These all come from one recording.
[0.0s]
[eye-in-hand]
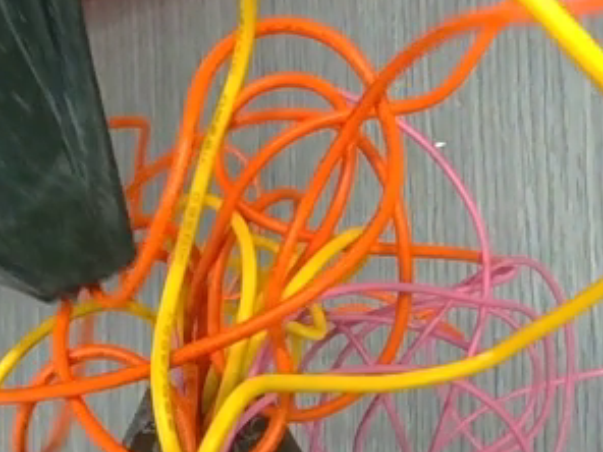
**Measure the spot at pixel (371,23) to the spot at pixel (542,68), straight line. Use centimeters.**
Straight line: 5.8 centimetres.

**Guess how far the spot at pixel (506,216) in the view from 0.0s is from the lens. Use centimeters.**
Maybe 28.1 centimetres.

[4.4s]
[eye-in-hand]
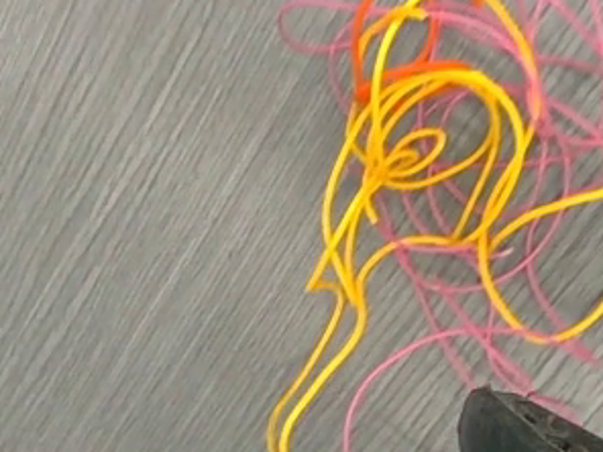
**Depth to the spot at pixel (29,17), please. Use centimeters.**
It's roughly 30.9 centimetres from the lens.

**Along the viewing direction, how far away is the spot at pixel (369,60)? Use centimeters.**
Roughly 26.8 centimetres from the viewpoint.

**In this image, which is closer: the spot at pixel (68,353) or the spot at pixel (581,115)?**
Should be the spot at pixel (581,115).

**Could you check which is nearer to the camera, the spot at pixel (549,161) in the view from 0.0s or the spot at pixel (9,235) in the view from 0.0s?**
The nearer one is the spot at pixel (9,235) in the view from 0.0s.

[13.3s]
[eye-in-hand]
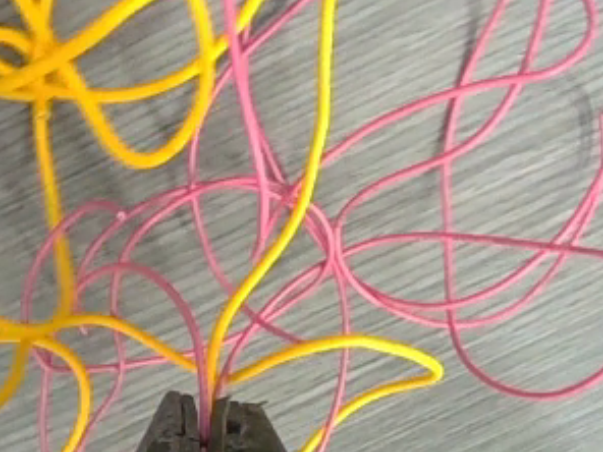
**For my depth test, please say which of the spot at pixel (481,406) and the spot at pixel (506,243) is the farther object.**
the spot at pixel (481,406)

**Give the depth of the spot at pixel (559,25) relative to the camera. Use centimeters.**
Roughly 16.4 centimetres from the viewpoint.

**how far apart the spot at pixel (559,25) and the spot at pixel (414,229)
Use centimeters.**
Just about 4.6 centimetres.

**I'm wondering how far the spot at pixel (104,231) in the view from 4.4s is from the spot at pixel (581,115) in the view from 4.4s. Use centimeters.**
roughly 15.9 centimetres

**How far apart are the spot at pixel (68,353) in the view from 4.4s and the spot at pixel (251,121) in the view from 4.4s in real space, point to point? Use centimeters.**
My estimate is 11.1 centimetres.

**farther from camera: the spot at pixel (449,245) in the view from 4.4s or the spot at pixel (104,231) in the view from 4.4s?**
Probably the spot at pixel (104,231) in the view from 4.4s.

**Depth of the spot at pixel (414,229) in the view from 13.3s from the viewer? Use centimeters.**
Around 18.2 centimetres.

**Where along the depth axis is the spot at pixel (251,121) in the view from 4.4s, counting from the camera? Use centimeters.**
That's 28.4 centimetres.

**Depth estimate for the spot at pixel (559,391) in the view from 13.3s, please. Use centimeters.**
Close to 22.9 centimetres.

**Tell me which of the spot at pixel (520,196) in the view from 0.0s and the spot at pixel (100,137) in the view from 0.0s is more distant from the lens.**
Probably the spot at pixel (520,196) in the view from 0.0s.

